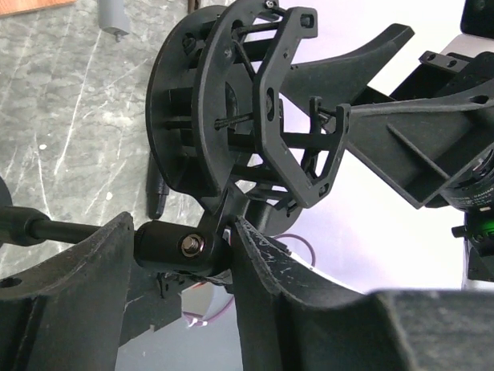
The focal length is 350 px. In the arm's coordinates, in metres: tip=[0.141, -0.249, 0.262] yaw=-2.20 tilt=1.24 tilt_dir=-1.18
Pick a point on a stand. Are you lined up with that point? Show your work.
Stand: pixel (58, 229)
Spot straight below the gripper: (37, 212)
Error right in the picture: about 0.000 m
Error up in the picture: about -0.009 m
Picture right, in the arm's axes = (cos(yaw), sin(yaw)) = (cos(-2.20), sin(-2.20)) = (-0.589, -0.808)
Picture up, in the arm's axes = (-sin(yaw), cos(yaw)) = (0.808, -0.589)
Move = error right * picture right + error up * picture up = 0.000 * (-0.589, -0.808) + (-0.009) * (0.808, -0.589) = (-0.007, 0.005) m
New position = tip + move = (0.141, -0.249) + (-0.007, 0.005) = (0.134, -0.244) m
Distance to move = sqrt((-0.007)^2 + 0.005^2) = 0.009 m
Lined up (within 0.02 m)? 0.009 < 0.02, so yes
